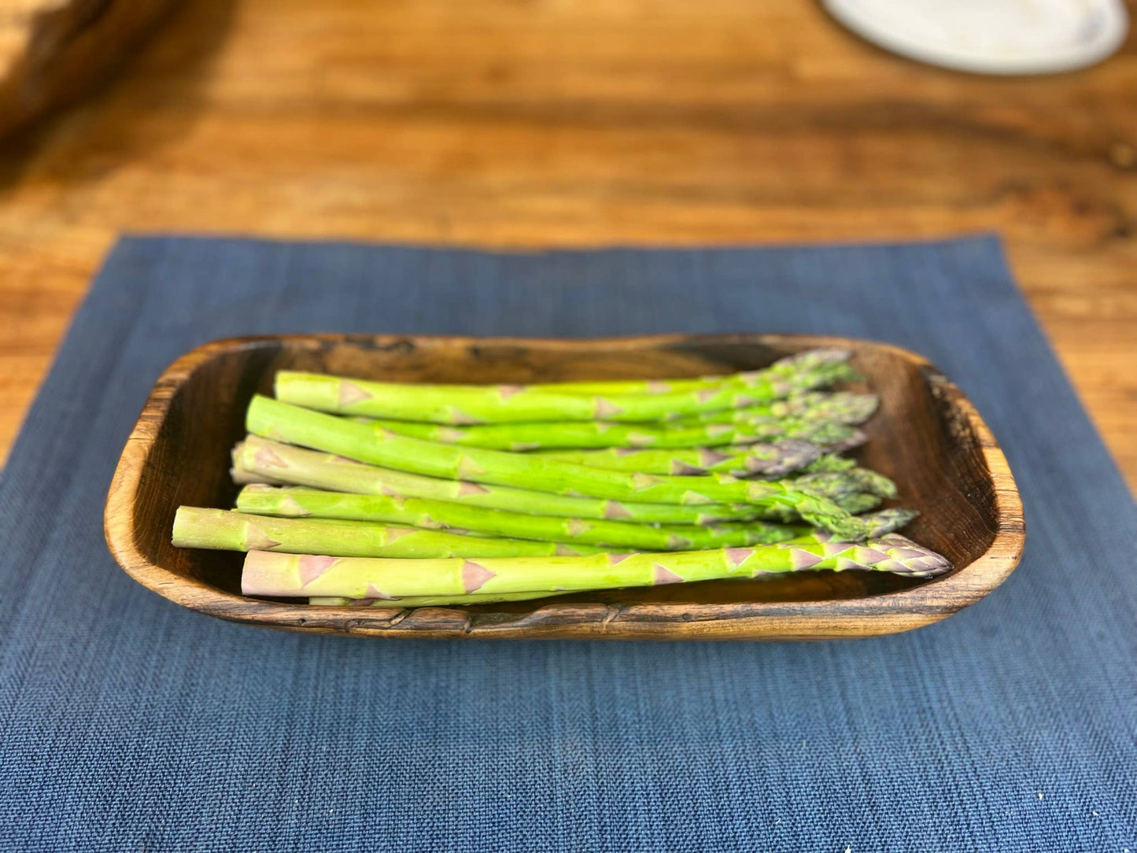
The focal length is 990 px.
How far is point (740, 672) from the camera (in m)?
0.317
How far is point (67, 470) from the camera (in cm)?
35.4
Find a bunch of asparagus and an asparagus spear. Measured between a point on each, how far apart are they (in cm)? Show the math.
Bunch of asparagus: at (554, 485), depth ≈ 31.0 cm
Asparagus spear: at (571, 567), depth ≈ 29.0 cm
Difference in the image plane ≈ 2.3 cm
Depth difference = 31.0 - 29.0 = 2.0 cm
Distance = √(difference in the image plane² + depth difference²) = √(2.3² + 2.0²) = 3.0 cm
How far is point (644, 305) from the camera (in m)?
0.424
